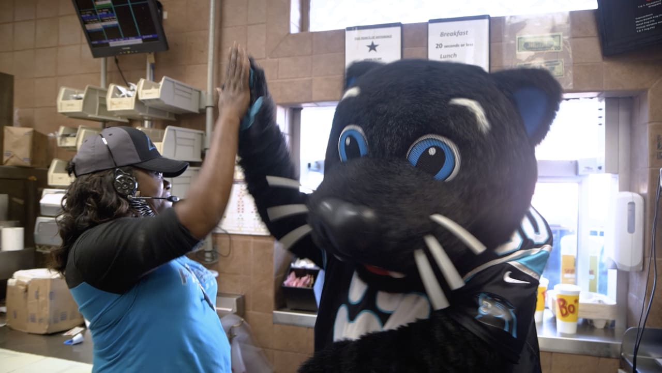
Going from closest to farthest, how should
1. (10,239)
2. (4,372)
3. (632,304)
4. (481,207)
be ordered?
(481,207) → (4,372) → (632,304) → (10,239)

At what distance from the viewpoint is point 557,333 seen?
223 cm

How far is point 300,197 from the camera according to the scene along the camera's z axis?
2.83 feet

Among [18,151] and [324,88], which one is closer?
[324,88]

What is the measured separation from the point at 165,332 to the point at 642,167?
2245 mm

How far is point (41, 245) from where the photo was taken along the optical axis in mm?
2854

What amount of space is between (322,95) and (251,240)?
97 cm

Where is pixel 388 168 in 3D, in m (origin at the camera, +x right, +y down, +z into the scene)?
(0.08, -0.03, 0.64)

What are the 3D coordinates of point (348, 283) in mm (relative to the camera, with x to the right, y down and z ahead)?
(33, 181, 822)

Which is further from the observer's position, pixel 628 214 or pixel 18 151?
pixel 18 151

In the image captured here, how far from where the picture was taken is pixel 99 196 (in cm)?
111

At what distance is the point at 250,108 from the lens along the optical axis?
888 millimetres

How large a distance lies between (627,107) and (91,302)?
2.53 meters

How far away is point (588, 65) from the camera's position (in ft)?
7.00

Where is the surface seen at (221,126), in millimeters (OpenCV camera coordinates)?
(-217, -119, 874)

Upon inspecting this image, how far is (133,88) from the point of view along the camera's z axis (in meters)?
2.66

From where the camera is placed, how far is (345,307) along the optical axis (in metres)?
0.80

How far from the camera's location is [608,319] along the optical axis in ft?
7.35

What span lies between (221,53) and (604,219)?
7.84 ft

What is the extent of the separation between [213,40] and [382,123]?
2.31 meters

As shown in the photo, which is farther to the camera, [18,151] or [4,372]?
[18,151]

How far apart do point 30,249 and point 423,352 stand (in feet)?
10.3

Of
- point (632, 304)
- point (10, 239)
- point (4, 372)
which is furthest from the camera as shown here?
point (10, 239)
